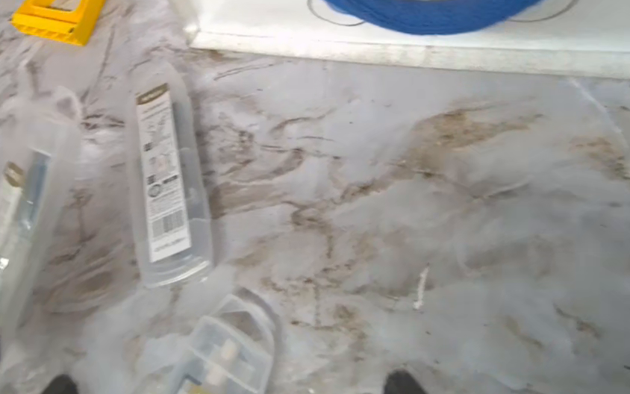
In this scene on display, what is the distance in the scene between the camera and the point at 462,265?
0.791 ft

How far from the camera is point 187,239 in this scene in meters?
0.26

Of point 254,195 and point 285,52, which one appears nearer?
point 254,195

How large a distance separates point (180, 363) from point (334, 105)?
5.99 inches

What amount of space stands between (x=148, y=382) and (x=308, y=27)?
0.20 m

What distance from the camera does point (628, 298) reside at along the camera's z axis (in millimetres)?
221

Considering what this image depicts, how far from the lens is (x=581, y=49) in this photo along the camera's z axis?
25.6 centimetres

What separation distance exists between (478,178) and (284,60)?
5.22 inches

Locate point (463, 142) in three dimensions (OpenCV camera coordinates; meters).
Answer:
(0.070, -0.027, 0.261)

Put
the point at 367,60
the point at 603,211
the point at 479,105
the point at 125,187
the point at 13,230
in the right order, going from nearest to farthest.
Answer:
1. the point at 13,230
2. the point at 603,211
3. the point at 479,105
4. the point at 367,60
5. the point at 125,187

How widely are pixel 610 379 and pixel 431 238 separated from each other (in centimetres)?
7.6

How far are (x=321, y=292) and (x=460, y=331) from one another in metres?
0.06

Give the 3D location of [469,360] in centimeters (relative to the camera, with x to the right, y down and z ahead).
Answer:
(5.9, 5.9, 22.8)

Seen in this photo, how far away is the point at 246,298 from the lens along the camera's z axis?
0.27 meters

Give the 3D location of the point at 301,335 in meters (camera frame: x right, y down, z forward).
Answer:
(-0.009, 0.058, 0.251)

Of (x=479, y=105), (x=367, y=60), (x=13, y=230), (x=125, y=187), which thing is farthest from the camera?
(x=125, y=187)

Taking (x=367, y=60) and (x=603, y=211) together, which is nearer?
(x=603, y=211)

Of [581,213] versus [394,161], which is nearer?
[581,213]

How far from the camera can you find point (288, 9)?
0.941 feet

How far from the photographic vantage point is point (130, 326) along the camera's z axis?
0.28 metres

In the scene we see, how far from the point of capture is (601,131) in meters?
0.24

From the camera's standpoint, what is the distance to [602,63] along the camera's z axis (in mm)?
252

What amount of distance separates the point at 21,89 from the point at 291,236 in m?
0.28
